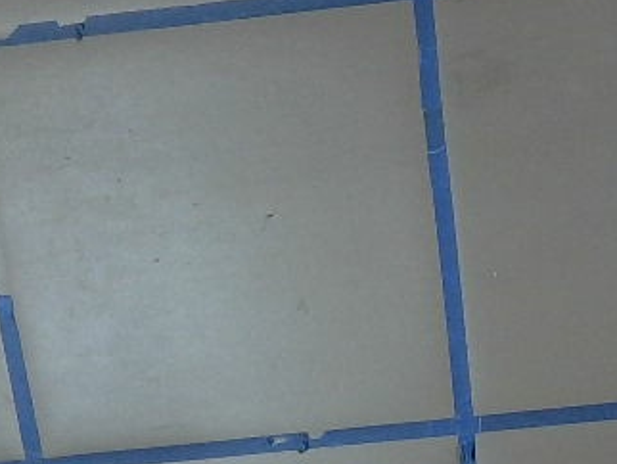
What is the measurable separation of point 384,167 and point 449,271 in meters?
0.07

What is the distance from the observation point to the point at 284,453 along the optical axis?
0.52m

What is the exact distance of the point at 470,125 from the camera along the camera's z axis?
46.6 cm

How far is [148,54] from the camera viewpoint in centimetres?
48.3

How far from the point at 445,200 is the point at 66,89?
21.0 cm

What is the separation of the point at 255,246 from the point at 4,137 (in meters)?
0.15

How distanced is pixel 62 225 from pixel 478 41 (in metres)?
0.25

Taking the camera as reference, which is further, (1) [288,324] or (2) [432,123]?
(1) [288,324]

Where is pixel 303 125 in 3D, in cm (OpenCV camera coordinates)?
(-0.2, -5.7, 47.9)

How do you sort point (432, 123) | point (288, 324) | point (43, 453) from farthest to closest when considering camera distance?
point (43, 453), point (288, 324), point (432, 123)

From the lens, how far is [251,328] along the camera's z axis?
1.657ft

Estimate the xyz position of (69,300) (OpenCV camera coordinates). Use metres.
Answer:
(-0.131, 0.038, 0.517)

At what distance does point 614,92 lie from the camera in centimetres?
45.1

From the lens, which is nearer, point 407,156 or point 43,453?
point 407,156

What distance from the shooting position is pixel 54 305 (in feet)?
1.70

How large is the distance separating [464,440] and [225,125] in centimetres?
22.0

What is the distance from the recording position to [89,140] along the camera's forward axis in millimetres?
497

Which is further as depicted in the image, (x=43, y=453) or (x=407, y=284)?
(x=43, y=453)

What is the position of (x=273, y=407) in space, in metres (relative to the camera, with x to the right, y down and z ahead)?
(-0.019, 0.099, 0.512)

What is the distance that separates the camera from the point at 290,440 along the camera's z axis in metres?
0.52

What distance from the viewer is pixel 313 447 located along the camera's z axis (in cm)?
51.4

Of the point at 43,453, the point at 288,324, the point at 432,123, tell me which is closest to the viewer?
the point at 432,123

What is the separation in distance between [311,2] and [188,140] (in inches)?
3.88
